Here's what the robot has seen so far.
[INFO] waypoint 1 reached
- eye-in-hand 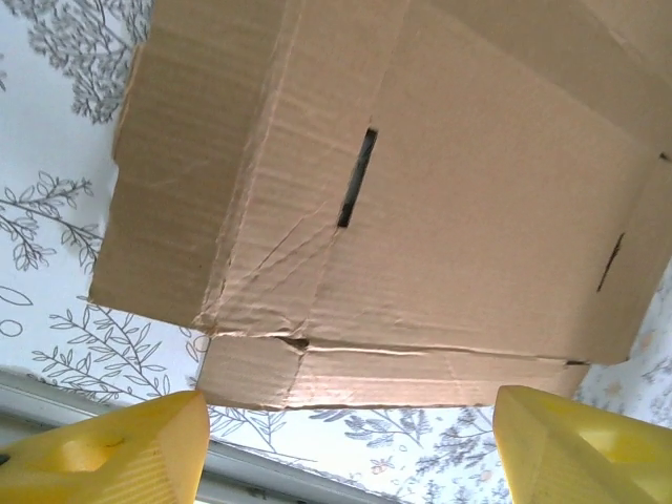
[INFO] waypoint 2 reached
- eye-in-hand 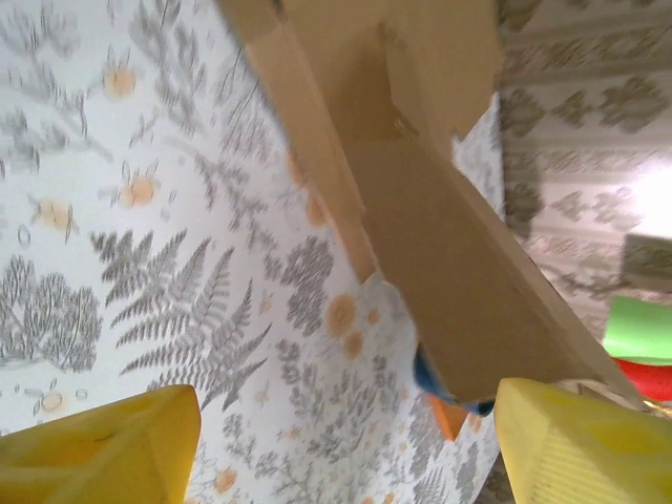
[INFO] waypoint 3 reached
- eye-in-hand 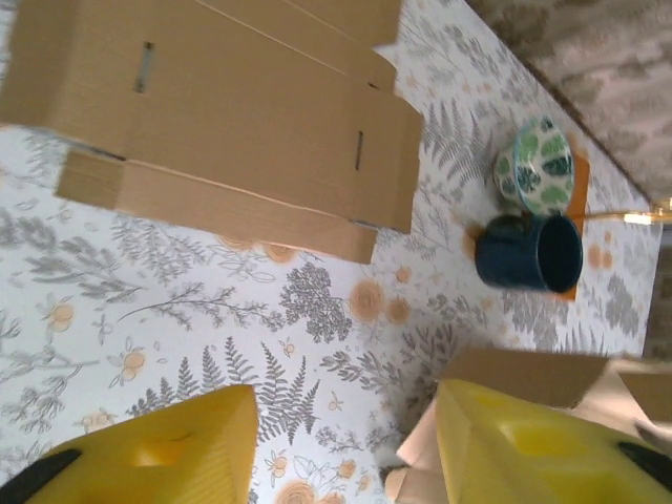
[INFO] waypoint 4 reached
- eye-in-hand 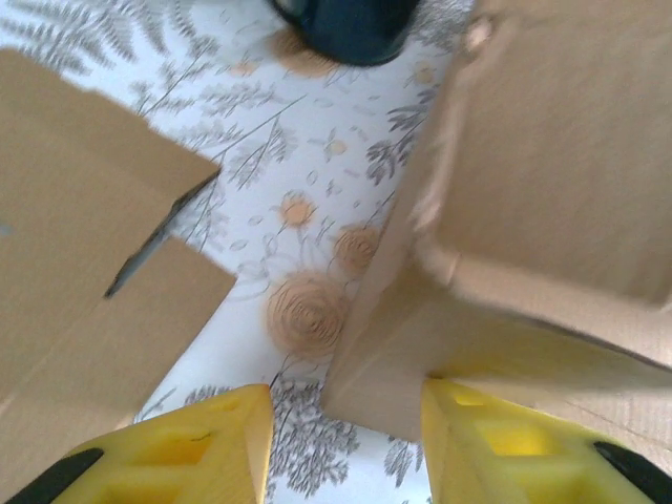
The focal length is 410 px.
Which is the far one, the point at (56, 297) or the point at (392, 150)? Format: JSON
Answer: {"value": "point at (392, 150)"}
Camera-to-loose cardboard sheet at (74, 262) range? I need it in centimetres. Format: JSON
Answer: {"value_cm": 16.4}
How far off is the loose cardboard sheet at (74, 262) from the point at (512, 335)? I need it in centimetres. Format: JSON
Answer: {"value_cm": 16.9}
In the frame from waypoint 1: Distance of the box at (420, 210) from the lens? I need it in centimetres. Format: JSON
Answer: {"value_cm": 18.3}
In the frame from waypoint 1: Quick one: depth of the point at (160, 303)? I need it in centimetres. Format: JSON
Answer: {"value_cm": 14.3}
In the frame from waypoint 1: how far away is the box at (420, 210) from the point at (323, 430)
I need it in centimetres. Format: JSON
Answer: {"value_cm": 11.9}
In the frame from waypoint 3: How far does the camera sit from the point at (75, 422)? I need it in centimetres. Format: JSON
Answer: {"value_cm": 27.9}
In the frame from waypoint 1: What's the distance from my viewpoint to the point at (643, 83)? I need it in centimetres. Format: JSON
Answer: {"value_cm": 23.3}
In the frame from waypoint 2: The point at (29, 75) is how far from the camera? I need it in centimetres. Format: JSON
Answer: {"value_cm": 18.6}
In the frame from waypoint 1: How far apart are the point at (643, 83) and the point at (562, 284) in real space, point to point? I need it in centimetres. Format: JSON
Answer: {"value_cm": 12.4}
